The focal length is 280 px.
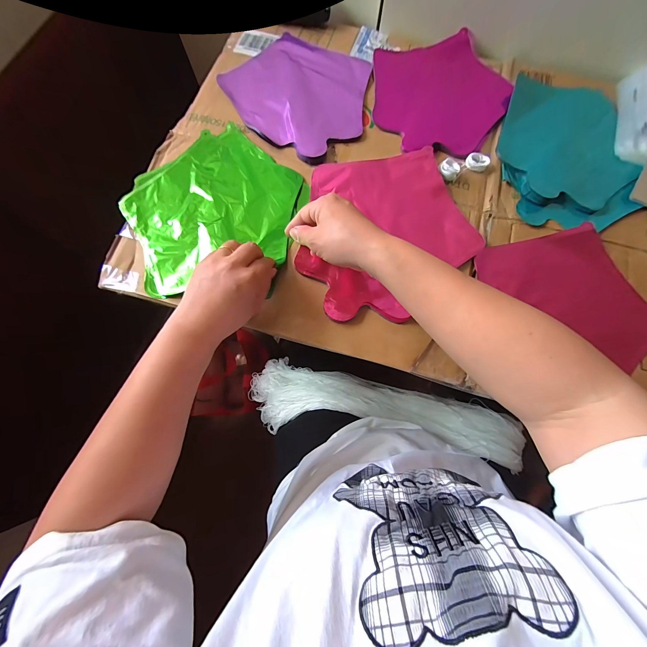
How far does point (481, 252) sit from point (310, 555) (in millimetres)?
378

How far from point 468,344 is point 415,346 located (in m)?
0.105

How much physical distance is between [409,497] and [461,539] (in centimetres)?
5.3

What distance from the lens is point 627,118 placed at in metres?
0.447

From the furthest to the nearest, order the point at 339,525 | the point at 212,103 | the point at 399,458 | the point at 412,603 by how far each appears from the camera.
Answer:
1. the point at 212,103
2. the point at 399,458
3. the point at 339,525
4. the point at 412,603

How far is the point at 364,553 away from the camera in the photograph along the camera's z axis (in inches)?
7.20

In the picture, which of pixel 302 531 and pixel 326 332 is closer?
pixel 302 531

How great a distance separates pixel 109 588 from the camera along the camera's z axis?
6.99 inches

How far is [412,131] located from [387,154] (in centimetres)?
6.1

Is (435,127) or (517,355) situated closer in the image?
(517,355)

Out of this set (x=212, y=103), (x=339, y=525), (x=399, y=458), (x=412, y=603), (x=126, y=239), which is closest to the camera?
(x=412, y=603)

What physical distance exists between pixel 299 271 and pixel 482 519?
0.295 metres

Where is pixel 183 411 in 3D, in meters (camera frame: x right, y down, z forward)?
(-0.139, 0.088, 0.276)

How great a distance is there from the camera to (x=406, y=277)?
0.827 ft

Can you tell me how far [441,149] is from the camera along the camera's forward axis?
0.415m

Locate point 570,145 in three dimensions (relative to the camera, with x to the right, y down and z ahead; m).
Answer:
(0.388, -0.280, 0.437)

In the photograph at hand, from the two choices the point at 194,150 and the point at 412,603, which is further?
the point at 194,150

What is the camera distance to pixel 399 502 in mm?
222

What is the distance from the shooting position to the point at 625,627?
0.427ft

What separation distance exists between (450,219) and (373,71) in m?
0.301

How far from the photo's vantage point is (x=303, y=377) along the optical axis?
51.4 cm

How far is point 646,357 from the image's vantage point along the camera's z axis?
1.143 ft

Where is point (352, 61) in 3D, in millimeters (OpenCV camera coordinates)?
(49, -441, 469)
